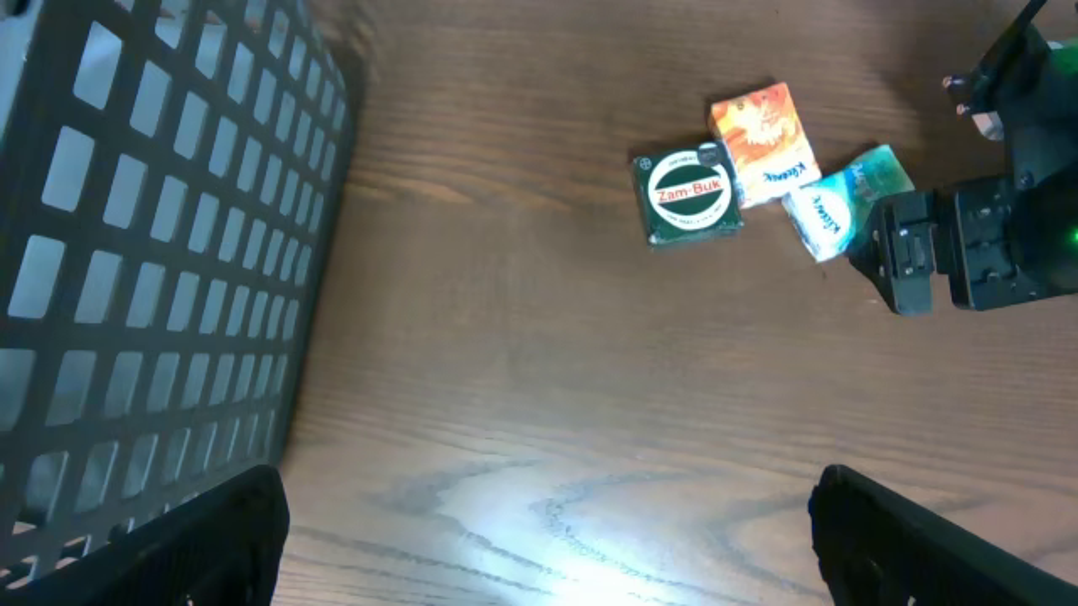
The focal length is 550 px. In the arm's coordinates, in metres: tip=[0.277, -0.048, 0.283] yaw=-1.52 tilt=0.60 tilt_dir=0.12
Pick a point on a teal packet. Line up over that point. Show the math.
Teal packet: pixel (829, 207)
Spot straight below the gripper: (560, 413)
Gap right in the image ≈ 0.175 m
Gap up in the image ≈ 0.137 m
Image right, in the arm's axes = (cos(yaw), sin(yaw)) = (cos(-1.52), sin(-1.52)) = (0.051, -0.999)
Image up, in the arm's axes = (-sin(yaw), cos(yaw)) = (0.999, 0.051)
Move = gap right * image right + gap up * image up = 0.175 * (0.051, -0.999) + 0.137 * (0.999, 0.051) = (0.146, -0.168) m
Goal = tip + move = (0.277, -0.048) + (0.146, -0.168) = (0.423, -0.216) m
Distance to move = sqrt(0.146^2 + (-0.168)^2) = 0.223 m
Lined up already (within 0.02 m)? 0.223 >= 0.02, so no
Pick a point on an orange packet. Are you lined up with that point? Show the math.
Orange packet: pixel (758, 128)
Spot straight below the gripper: (560, 413)
Gap right in the image ≈ 0.134 m
Gap up in the image ≈ 0.194 m
Image right, in the arm's axes = (cos(yaw), sin(yaw)) = (cos(-1.52), sin(-1.52)) = (0.051, -0.999)
Image up, in the arm's axes = (-sin(yaw), cos(yaw)) = (0.999, 0.051)
Move = gap right * image right + gap up * image up = 0.134 * (0.051, -0.999) + 0.194 * (0.999, 0.051) = (0.201, -0.124) m
Goal = tip + move = (0.277, -0.048) + (0.201, -0.124) = (0.478, -0.172) m
Distance to move = sqrt(0.201^2 + (-0.124)^2) = 0.236 m
Lined up (within 0.02 m)? 0.236 >= 0.02, so no
